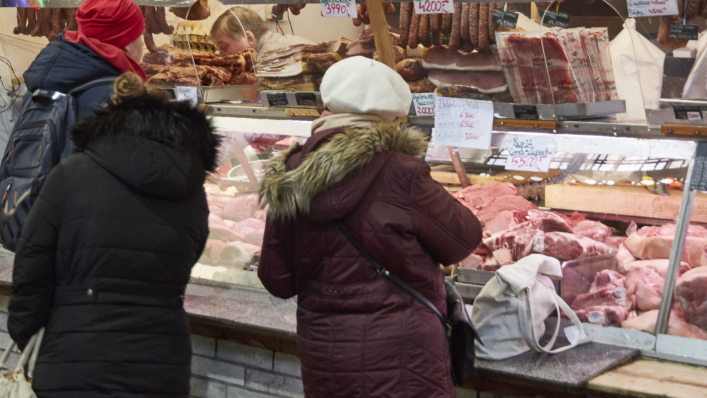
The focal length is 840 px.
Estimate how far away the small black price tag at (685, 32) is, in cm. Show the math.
Opposite edges: (669, 30), (698, 32)
Physical size ≈ 13.3 cm
Apparent size = sqrt((698 - 669)^2 + (32 - 30)^2) = 29 px
Depth = focal length * physical size / apparent size = 840 * 13.3 / 29 = 385.2 cm
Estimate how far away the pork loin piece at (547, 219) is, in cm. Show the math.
Opposite edges: (526, 217), (571, 226)
Physical size ≈ 21.8 cm
Apparent size = sqrt((571 - 526)^2 + (226 - 217)^2) = 46 px
Depth = focal length * physical size / apparent size = 840 * 21.8 / 46 = 398.1 cm
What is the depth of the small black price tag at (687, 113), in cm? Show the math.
Opposite edges: (674, 112), (701, 113)
Physical size ≈ 11.8 cm
Apparent size = sqrt((701 - 674)^2 + (113 - 112)^2) = 27 px
Depth = focal length * physical size / apparent size = 840 * 11.8 / 27 = 367.1 cm
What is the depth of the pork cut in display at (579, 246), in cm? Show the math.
Opposite edges: (541, 251), (614, 251)
Physical size ≈ 32.3 cm
Apparent size = 614 - 541 = 73 px
Depth = focal length * physical size / apparent size = 840 * 32.3 / 73 = 371.7 cm
